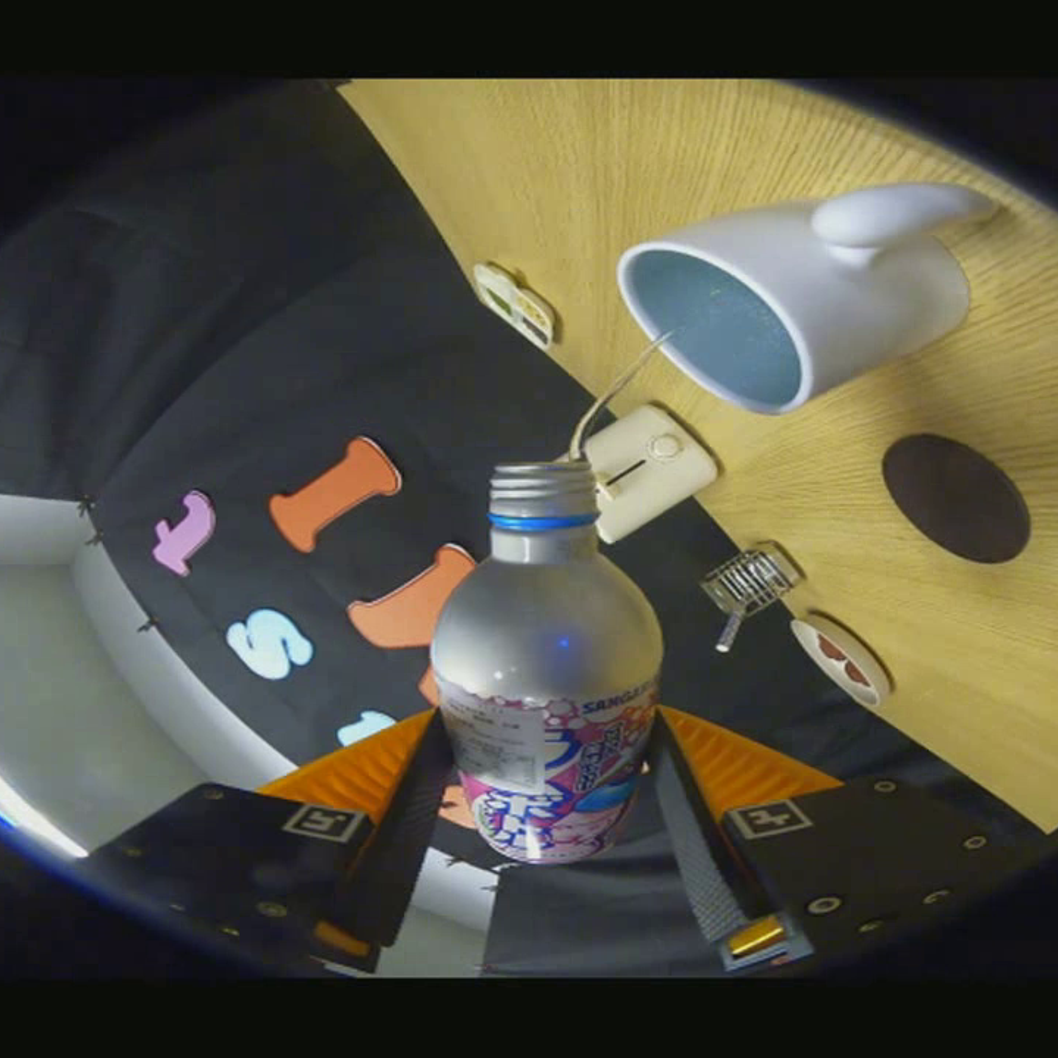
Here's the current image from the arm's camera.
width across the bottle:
5.7 centimetres.
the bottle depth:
10.4 centimetres.
